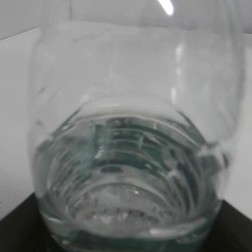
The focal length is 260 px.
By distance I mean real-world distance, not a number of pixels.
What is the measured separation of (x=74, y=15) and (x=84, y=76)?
212 millimetres

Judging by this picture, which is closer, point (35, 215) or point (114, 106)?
point (35, 215)

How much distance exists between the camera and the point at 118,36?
0.453 m

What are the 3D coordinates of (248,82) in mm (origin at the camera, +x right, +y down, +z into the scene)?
(162, -58, 349)

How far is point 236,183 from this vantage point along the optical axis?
0.626ft

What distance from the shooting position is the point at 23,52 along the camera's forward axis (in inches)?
17.01

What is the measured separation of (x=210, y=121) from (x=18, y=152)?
187mm

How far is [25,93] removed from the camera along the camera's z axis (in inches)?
11.88

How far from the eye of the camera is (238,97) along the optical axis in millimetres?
314

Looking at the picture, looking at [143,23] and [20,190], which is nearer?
[20,190]

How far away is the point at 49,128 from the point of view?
0.245 meters

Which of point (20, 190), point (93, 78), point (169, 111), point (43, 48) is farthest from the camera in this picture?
point (43, 48)

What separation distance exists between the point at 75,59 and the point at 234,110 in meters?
0.232

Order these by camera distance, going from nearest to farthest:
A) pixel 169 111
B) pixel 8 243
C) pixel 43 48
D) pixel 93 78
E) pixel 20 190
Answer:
pixel 8 243
pixel 20 190
pixel 169 111
pixel 93 78
pixel 43 48

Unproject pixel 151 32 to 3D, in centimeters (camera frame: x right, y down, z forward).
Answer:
(4.7, -17.4, 47.7)

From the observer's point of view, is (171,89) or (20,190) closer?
(20,190)

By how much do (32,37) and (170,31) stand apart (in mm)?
269

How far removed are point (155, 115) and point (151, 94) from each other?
51 millimetres

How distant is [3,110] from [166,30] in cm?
34.1

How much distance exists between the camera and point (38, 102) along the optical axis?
286 millimetres

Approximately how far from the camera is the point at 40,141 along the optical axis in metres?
0.226

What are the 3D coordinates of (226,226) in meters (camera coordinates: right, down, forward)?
(0.028, 0.028, 0.074)

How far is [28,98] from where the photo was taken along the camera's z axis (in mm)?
291
